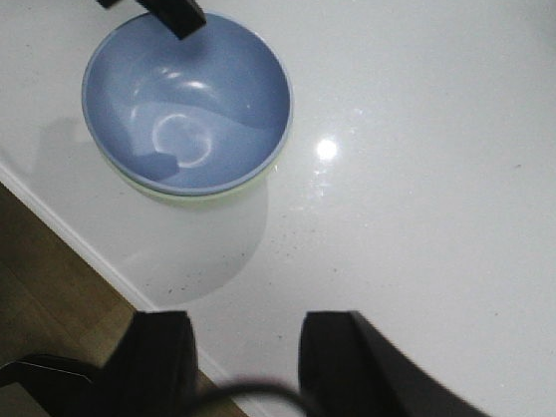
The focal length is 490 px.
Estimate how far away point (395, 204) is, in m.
0.37
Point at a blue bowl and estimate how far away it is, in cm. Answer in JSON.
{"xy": [189, 114], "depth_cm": 38.1}
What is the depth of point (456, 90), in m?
0.41
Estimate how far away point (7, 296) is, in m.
1.12
